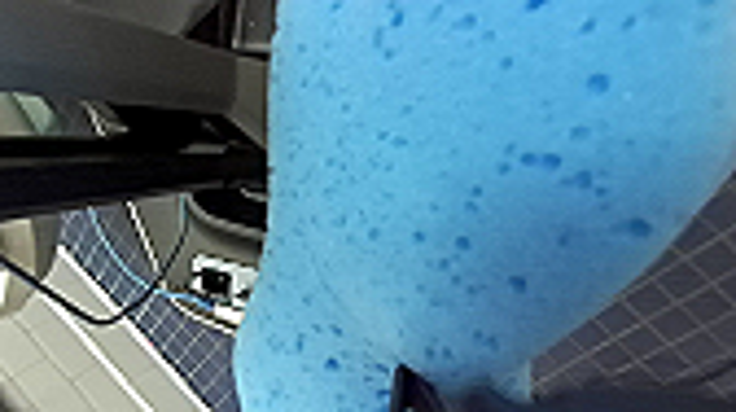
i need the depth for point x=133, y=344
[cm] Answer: Point x=133, y=344 sits about 107.8 cm away.
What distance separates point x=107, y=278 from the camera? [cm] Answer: It's 104.8 cm away.
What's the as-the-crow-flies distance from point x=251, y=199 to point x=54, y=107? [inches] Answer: I'd say 13.4 in.
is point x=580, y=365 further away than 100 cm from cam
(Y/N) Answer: N
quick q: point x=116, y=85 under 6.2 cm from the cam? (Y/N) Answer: N
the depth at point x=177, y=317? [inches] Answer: About 38.1 in from the camera.
